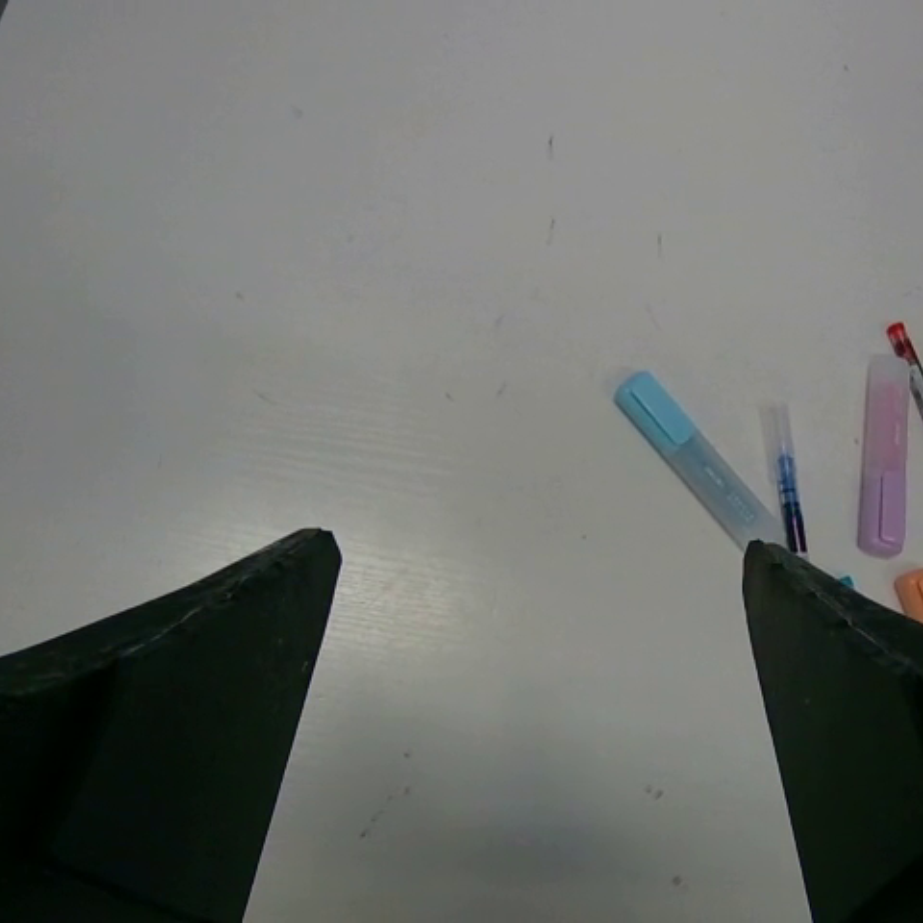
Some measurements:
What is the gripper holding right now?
Nothing, it looks open and empty

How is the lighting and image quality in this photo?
The photo is rather dim and slightly soft, with a faint glare on the table.

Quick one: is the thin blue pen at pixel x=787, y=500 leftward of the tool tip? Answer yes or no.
No

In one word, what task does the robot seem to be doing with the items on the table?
Sorting

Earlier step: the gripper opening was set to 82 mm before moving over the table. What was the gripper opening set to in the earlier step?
The gripper opening was set to 82 mm.

